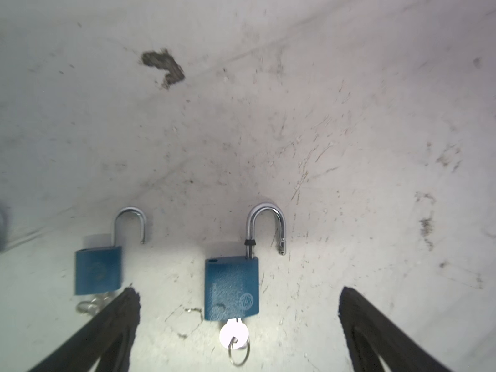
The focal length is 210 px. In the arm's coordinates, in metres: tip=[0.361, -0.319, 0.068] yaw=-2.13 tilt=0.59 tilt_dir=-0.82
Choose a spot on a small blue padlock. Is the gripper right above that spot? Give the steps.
Small blue padlock: pixel (231, 273)
Going straight down, the gripper lands at: (228, 271)
Gap right in the image ≈ 0.002 m
Gap up in the image ≈ -0.001 m
Image right, in the arm's axes = (cos(yaw), sin(yaw)) = (cos(-2.13), sin(-2.13)) = (-0.531, -0.848)
Image up, in the arm's axes = (-sin(yaw), cos(yaw)) = (0.848, -0.531)
Move = gap right × image right + gap up × image up = 0.002 × (-0.531, -0.848) + (-0.001) × (0.848, -0.531) = (-0.002, -0.001) m
Target = tip + move = (0.361, -0.319) + (-0.002, -0.001) = (0.359, -0.320) m
Length of the move = √((-0.002)² + (-0.001)²) = 0.002 m
Lined up (within 0.02 m)? 0.002 < 0.02, so yes
